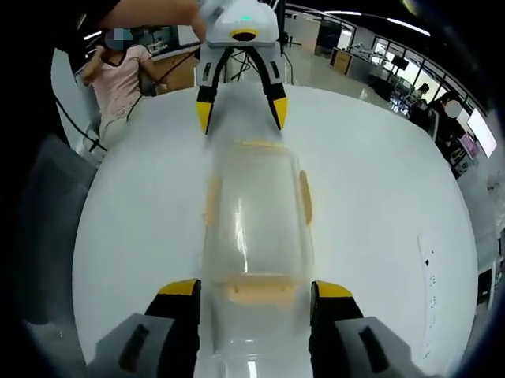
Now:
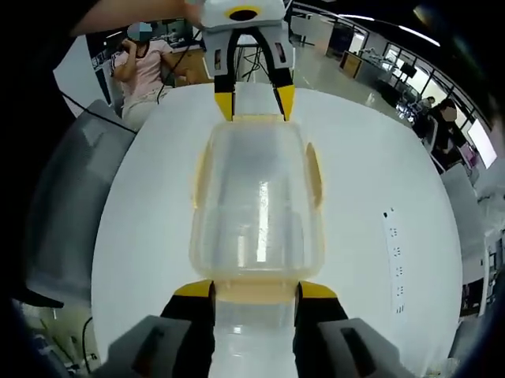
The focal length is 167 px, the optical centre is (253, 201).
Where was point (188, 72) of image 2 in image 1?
[169, 79]
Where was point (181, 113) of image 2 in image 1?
[148, 133]
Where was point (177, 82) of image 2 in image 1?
[159, 91]
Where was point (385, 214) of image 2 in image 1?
[425, 258]
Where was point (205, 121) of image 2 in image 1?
[179, 145]
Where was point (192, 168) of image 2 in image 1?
[160, 235]
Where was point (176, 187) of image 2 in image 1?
[142, 269]
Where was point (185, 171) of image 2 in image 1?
[151, 240]
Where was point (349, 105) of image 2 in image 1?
[364, 107]
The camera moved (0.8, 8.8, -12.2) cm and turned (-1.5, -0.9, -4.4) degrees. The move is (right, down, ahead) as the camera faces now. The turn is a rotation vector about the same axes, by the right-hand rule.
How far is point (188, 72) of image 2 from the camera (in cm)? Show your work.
Same point in image 1: (169, 79)
Lens distortion: too large to triangulate
Depth by eye ≈ 72.4 cm
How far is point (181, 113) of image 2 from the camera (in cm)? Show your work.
Same point in image 1: (148, 133)
Lens distortion: too large to triangulate
Depth by eye ≈ 37.6 cm
